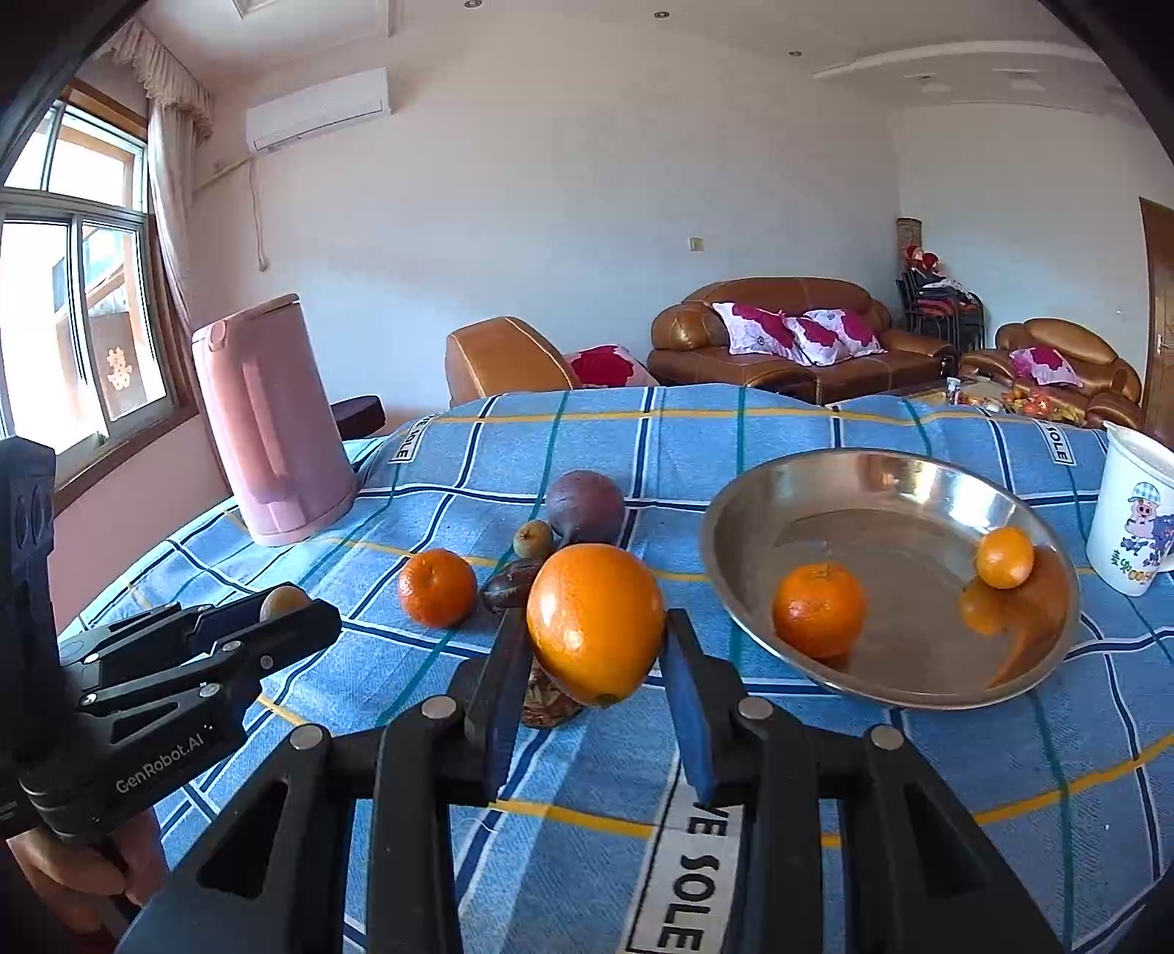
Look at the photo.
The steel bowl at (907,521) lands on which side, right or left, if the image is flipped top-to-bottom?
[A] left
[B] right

B

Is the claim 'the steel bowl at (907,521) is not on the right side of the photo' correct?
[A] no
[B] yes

A

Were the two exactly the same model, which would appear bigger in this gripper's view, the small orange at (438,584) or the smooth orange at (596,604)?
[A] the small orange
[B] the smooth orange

B

